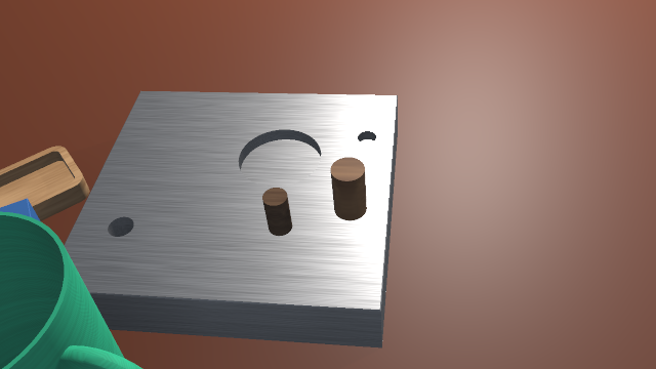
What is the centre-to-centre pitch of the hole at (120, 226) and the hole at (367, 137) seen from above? ~134 millimeters
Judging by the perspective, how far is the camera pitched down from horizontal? ~45 deg
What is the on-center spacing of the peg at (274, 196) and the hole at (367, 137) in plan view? ~75 millimeters
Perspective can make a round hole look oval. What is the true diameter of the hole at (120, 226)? ~13 millimeters
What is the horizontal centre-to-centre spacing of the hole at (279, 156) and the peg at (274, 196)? ~49 millimeters
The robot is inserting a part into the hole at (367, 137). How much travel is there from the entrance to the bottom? ~6 millimeters
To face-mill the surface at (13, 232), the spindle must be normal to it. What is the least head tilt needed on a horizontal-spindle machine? ~0 deg
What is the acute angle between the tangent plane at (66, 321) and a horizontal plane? ~90 deg
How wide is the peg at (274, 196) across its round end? ~11 millimeters
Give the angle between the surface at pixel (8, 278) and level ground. ~90 deg
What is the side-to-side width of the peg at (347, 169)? ~16 millimeters
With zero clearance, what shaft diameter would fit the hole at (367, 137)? ~10 millimeters
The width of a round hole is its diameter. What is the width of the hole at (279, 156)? ~44 millimeters
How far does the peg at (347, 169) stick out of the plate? ~27 millimeters
